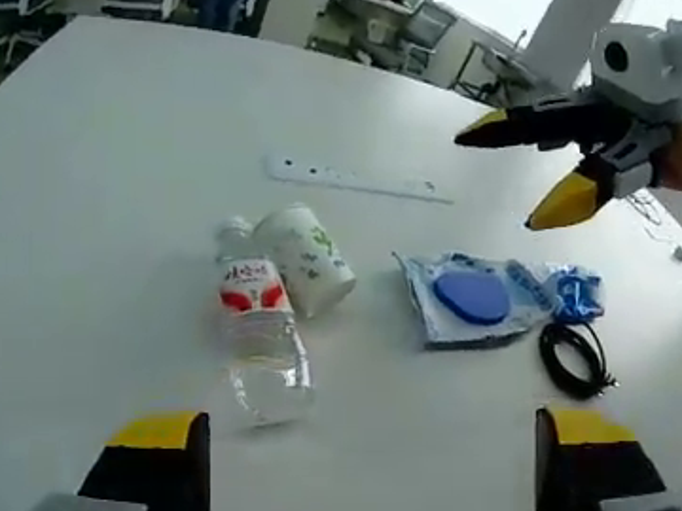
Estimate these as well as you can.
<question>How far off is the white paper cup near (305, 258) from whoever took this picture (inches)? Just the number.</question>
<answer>12.5</answer>
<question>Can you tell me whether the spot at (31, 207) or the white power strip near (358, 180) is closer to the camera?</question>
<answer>spot at (31, 207)</answer>
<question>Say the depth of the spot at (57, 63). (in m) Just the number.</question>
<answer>0.499</answer>
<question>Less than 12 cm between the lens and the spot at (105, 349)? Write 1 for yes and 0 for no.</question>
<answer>0</answer>
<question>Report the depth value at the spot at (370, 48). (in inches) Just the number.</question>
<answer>115.4</answer>
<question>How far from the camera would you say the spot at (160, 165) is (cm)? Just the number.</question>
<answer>41.6</answer>
